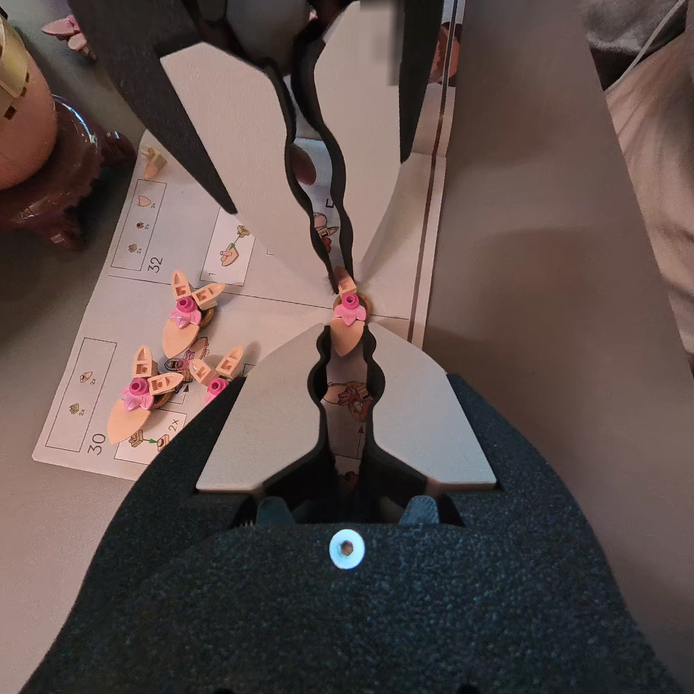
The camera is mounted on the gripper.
### depth of the small tan slope brick at pixel (346, 285)
Measure in inches. A rough figure will do. Digits only.
6

### Tell me whether the open instruction booklet at pixel (124, 300) is closer to the camera than the spot at (281, 454). Yes or no?
no

### Is it the case that the spot at (410, 211) lies farther from the camera than the spot at (333, 497)? Yes or no?
yes

### Give me the range from the camera to the loose tan brick at pixel (153, 163). Measure in inches. A rough figure will do. Digits only.
7

